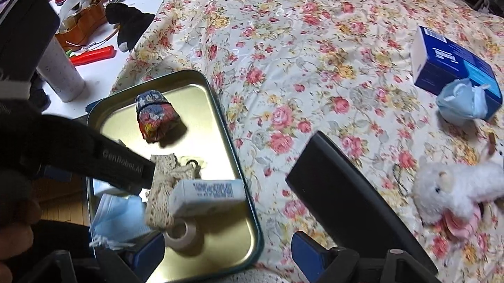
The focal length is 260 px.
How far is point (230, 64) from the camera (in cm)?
34.5
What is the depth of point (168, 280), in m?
0.29
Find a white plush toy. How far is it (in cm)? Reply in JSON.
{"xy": [451, 186], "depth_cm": 17.9}
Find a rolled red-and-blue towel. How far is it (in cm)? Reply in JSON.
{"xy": [155, 116], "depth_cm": 32.8}
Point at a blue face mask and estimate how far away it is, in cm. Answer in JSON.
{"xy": [118, 217], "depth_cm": 28.5}
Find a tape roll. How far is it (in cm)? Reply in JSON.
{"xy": [183, 232], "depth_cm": 30.0}
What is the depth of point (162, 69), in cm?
39.5
